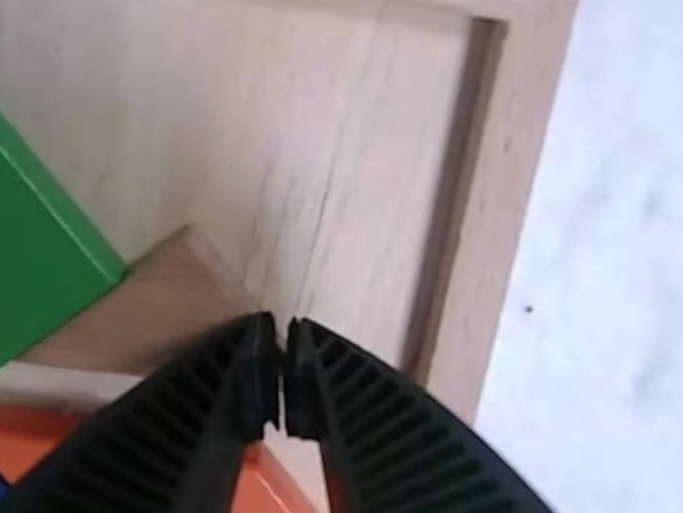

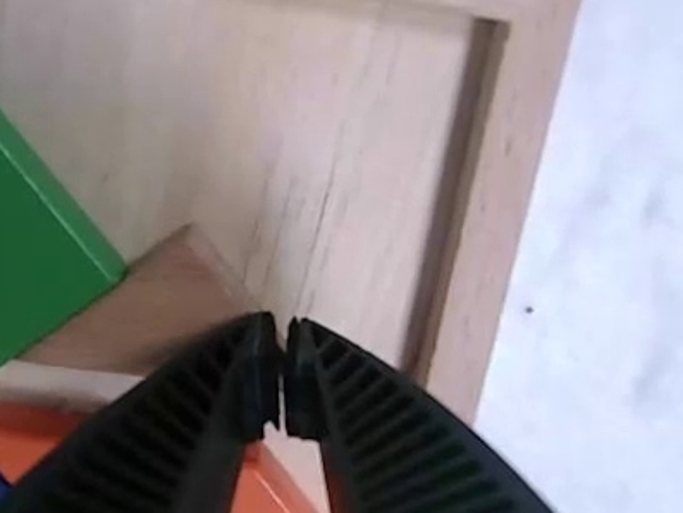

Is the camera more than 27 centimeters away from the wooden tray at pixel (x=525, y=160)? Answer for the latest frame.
No
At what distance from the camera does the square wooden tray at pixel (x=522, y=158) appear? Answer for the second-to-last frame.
Approximately 11.8 centimeters
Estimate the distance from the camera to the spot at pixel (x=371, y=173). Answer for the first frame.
Approximately 12.2 centimeters
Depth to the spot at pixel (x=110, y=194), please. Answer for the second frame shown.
Approximately 11.9 centimeters
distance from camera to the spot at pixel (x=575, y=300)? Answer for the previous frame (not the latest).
Approximately 13.2 centimeters
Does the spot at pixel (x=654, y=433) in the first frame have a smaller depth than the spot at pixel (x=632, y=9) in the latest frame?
No
